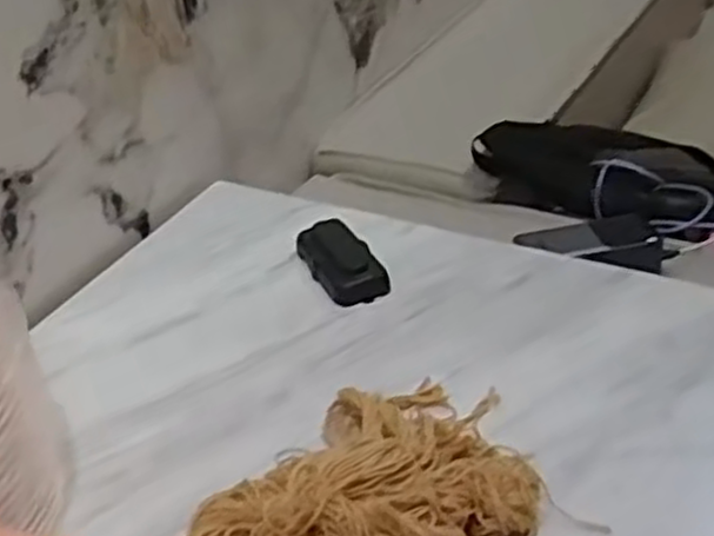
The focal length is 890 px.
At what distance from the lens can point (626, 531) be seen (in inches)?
21.38

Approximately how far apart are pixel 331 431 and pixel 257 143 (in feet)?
1.569

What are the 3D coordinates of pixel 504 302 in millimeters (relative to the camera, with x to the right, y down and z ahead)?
(118, 27, 717)

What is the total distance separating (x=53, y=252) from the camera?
0.773m

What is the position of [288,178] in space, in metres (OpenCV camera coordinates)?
(-0.083, -0.109, 1.084)

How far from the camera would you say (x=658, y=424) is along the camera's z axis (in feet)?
2.012

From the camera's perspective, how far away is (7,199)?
0.718 m

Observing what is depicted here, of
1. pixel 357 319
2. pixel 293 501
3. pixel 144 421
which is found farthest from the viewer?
pixel 357 319

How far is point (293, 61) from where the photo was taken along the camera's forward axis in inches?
41.23

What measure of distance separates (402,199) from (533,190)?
0.491 feet

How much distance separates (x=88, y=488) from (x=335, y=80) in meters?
0.680

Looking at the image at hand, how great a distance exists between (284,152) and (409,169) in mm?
154

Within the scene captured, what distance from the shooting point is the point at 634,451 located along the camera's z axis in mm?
598

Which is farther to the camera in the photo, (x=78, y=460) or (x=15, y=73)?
(x=15, y=73)

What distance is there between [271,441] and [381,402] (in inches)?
3.19

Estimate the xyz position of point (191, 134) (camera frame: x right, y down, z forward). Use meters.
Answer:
(-0.165, -0.132, 0.881)

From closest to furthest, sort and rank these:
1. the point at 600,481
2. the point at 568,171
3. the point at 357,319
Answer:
1. the point at 600,481
2. the point at 357,319
3. the point at 568,171

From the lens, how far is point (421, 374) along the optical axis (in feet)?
2.183

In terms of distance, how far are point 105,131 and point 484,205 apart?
41.3 cm

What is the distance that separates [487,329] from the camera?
693mm

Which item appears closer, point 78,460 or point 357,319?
point 78,460

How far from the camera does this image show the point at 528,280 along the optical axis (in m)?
0.739

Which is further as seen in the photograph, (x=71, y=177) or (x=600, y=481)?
(x=71, y=177)
